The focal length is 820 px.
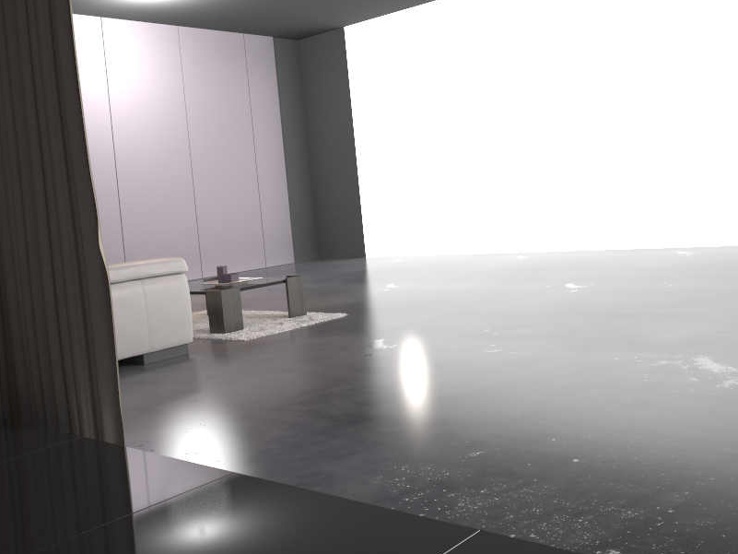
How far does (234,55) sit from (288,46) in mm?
996

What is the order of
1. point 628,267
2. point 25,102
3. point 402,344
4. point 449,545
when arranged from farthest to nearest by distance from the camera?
1. point 628,267
2. point 402,344
3. point 25,102
4. point 449,545

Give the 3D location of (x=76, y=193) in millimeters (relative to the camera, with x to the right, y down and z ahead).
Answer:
(-707, -203, 1967)

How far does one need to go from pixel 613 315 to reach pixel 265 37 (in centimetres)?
738

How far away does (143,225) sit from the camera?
30.0ft

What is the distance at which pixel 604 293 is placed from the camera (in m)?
5.30

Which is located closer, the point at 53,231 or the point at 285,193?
the point at 53,231

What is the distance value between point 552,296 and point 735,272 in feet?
4.59

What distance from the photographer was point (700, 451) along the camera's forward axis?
2217mm

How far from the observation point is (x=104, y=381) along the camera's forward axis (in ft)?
6.60

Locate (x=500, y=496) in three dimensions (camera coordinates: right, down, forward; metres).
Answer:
(0.32, 0.53, 2.04)

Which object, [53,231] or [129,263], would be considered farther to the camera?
[129,263]

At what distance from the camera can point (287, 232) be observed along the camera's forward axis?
35.3 ft

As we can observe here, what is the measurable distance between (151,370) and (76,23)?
18.8ft

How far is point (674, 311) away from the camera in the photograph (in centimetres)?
439

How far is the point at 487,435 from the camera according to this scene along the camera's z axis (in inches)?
100

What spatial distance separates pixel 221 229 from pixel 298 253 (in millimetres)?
1333

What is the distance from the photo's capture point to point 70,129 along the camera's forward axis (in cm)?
195

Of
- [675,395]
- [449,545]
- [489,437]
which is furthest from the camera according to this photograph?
[675,395]

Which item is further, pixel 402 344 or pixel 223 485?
pixel 402 344

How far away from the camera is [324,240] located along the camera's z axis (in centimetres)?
1109

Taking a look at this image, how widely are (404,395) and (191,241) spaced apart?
22.6ft

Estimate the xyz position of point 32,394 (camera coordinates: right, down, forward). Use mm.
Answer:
(-931, 322, 2304)
